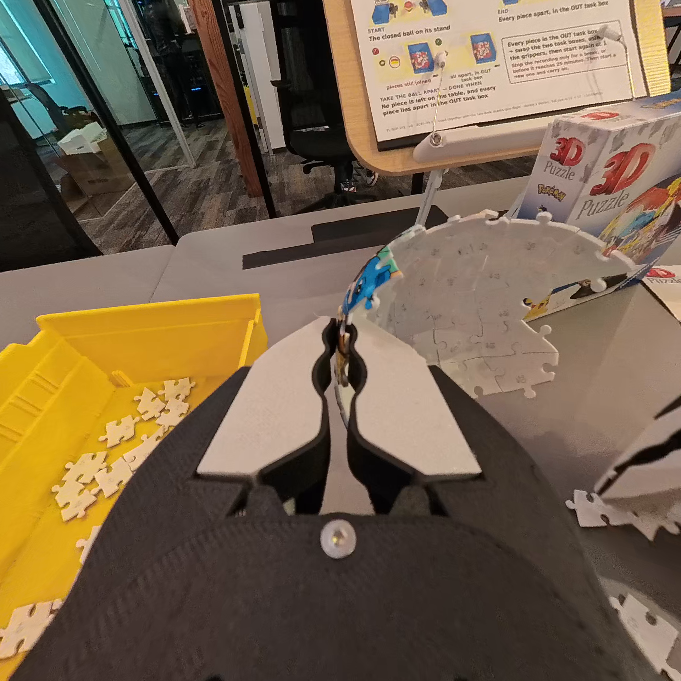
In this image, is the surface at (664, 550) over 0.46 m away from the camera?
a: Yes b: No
b
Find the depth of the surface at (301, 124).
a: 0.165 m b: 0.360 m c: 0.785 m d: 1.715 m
d
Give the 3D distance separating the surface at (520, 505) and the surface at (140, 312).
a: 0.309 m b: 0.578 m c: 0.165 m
a
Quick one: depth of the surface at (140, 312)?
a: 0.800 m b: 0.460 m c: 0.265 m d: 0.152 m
c
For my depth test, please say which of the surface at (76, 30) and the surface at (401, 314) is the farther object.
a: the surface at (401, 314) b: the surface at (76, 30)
b
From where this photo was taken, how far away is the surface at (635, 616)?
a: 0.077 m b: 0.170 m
b
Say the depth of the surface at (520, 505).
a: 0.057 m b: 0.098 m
a
